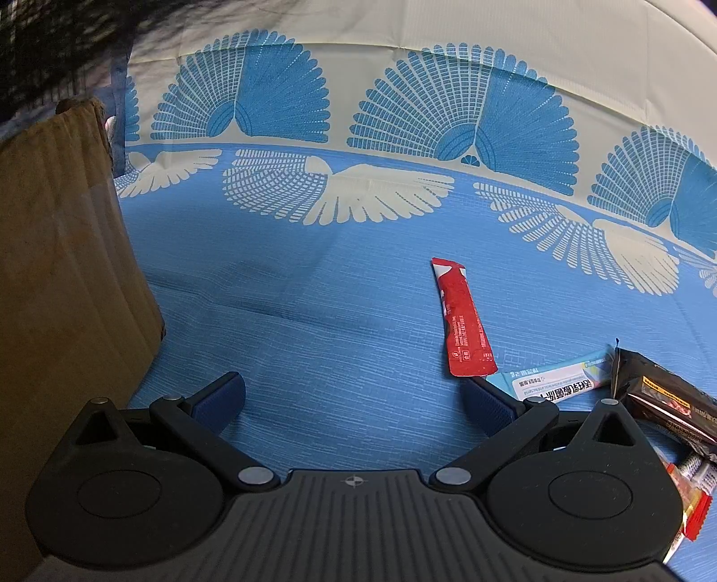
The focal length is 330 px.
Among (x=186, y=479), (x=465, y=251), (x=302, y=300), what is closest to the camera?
(x=186, y=479)

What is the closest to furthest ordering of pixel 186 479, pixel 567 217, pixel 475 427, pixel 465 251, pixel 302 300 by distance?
pixel 186 479 < pixel 475 427 < pixel 302 300 < pixel 465 251 < pixel 567 217

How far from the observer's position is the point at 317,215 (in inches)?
10.81

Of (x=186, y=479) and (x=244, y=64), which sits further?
(x=244, y=64)

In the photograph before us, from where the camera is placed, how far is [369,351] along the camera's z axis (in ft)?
0.54

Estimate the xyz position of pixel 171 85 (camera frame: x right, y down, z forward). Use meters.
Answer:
(-0.256, -0.298, 0.334)

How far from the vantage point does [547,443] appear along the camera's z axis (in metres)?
0.07

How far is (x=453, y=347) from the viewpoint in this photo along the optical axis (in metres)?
0.16

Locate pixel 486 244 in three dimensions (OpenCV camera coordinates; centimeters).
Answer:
(10.1, -4.6, 24.8)

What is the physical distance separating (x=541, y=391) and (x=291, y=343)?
126mm

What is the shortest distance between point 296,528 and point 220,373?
123 millimetres

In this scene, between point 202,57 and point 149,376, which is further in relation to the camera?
point 202,57

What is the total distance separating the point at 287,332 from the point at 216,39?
1.328ft

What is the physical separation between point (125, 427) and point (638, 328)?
0.931 feet

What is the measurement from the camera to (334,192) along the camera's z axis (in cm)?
30.8

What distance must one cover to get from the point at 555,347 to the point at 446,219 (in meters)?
0.15

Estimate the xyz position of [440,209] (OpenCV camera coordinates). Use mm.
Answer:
(74, -84, 289)

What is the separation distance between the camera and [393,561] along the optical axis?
0.121 feet

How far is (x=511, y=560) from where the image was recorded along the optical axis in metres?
0.03

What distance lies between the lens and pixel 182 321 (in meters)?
0.18

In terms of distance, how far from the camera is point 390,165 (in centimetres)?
34.9

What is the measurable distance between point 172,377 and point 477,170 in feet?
1.14

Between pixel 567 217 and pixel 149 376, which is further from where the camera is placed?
pixel 567 217
